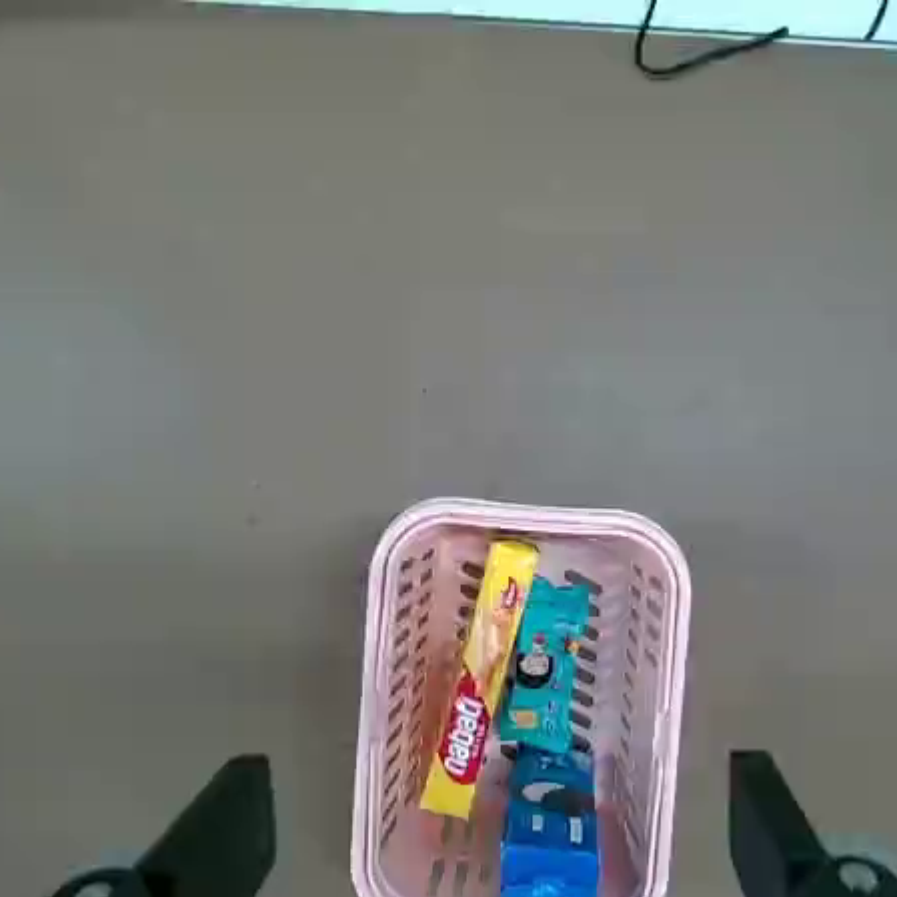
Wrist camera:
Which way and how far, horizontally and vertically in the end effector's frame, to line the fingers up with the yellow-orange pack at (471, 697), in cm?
4.8 cm to the left, 13.6 cm down

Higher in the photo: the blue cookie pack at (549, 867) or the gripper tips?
the gripper tips

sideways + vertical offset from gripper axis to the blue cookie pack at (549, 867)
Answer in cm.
0.6 cm to the right, 20.5 cm down

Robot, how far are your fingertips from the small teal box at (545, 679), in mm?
approximately 449 mm

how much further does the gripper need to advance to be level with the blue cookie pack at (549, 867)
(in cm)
approximately 27.7 cm

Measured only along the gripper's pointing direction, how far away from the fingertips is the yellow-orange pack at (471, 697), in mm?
approximately 365 mm

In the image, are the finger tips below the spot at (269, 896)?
no

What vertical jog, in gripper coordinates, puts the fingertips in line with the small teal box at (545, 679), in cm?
14.5 cm down

